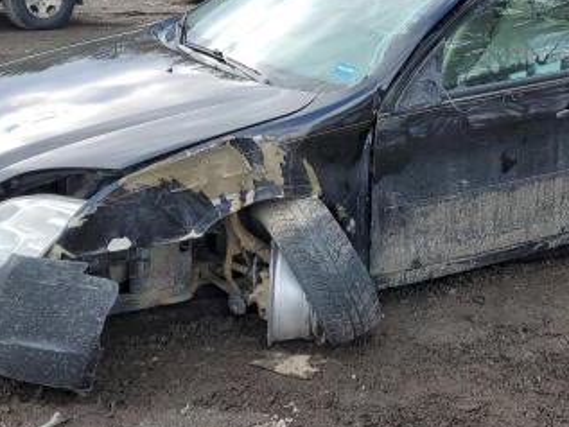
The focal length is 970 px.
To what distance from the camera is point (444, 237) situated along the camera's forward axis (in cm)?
380

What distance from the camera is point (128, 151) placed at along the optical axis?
321 centimetres

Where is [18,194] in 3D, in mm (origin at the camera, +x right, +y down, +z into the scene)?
(-847, -62, 3158)

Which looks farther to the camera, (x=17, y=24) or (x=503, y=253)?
(x=17, y=24)

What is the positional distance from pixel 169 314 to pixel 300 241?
72 centimetres

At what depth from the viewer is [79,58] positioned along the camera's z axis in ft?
13.8

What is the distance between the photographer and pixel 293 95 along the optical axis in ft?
11.7

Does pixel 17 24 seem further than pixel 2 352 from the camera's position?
Yes

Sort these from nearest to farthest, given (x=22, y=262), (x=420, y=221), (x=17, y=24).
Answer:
(x=22, y=262) < (x=420, y=221) < (x=17, y=24)

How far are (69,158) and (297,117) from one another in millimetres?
795

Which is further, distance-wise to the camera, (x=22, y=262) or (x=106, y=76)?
(x=106, y=76)

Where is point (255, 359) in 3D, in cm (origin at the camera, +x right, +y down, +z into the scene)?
(-10, 52, 353)

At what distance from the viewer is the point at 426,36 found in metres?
3.70

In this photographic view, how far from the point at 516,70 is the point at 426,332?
1126 millimetres

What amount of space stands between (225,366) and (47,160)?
0.96 meters

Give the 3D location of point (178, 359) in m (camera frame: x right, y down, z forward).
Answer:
(-0.38, 0.52, 3.52)

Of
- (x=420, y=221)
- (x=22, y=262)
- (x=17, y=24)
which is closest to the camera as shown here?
(x=22, y=262)

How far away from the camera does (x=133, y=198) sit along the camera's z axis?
3137 mm

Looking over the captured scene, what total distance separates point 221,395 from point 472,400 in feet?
2.83

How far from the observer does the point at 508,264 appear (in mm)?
4419

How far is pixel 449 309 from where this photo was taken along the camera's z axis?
397cm

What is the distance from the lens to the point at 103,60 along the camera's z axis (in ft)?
13.7

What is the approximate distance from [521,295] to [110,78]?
6.38 feet
